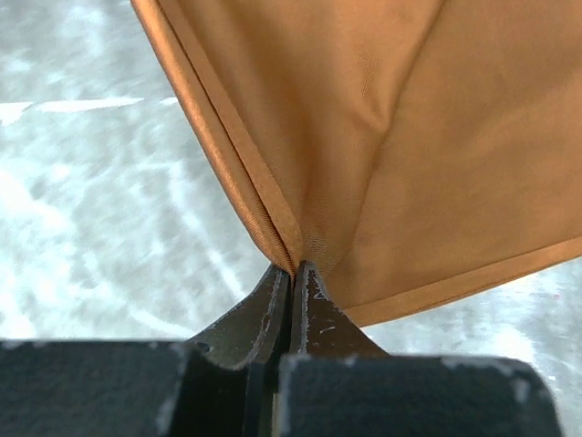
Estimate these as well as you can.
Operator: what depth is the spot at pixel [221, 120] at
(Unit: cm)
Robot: 16.4
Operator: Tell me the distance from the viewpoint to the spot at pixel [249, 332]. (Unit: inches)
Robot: 3.4
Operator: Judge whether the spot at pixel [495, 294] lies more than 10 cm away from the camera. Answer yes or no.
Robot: Yes.
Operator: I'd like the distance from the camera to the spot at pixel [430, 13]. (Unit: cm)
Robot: 18.9
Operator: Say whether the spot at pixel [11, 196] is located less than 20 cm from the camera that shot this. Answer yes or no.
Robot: No.
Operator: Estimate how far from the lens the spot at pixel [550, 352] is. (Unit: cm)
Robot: 20.1
